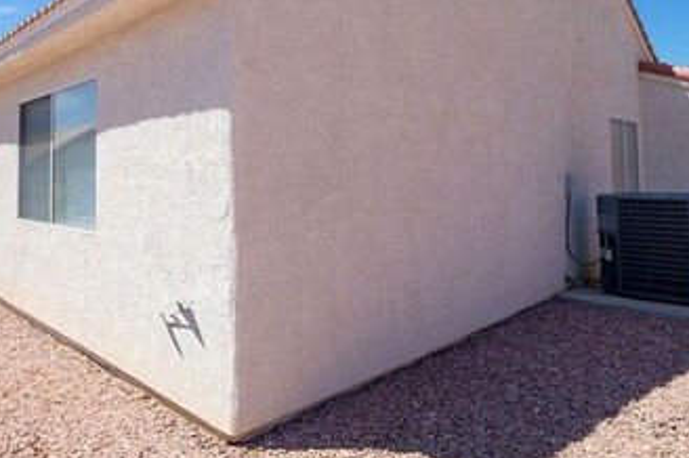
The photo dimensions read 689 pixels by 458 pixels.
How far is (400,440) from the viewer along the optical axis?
4.09 meters

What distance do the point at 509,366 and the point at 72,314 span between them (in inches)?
169

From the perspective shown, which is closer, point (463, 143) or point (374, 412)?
point (374, 412)

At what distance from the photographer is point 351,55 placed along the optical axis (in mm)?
4432

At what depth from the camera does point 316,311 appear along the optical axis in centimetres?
430

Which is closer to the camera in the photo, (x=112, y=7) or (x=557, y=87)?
(x=112, y=7)

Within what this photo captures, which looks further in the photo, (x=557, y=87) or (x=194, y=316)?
(x=557, y=87)

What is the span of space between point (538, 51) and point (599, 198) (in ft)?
7.07

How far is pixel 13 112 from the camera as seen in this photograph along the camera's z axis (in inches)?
260

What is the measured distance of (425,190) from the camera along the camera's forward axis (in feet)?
17.7

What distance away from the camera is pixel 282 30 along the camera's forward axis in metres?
3.82

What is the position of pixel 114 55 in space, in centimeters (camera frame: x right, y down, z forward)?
(-211, -158, 464)

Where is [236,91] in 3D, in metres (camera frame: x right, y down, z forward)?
(-0.72, -0.92, 3.54)

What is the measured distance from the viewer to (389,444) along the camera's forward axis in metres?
4.03

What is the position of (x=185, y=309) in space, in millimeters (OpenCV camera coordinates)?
(-1185, 583, 4077)

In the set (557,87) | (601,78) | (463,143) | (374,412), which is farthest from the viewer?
(601,78)

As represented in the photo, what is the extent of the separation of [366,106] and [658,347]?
155 inches

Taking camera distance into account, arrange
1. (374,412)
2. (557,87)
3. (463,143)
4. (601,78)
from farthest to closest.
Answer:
(601,78), (557,87), (463,143), (374,412)

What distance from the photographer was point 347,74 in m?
4.40

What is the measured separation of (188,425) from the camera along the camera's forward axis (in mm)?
4164

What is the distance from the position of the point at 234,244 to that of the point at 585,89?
739 cm

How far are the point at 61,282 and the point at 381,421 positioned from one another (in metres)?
3.67

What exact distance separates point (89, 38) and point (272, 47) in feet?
7.86
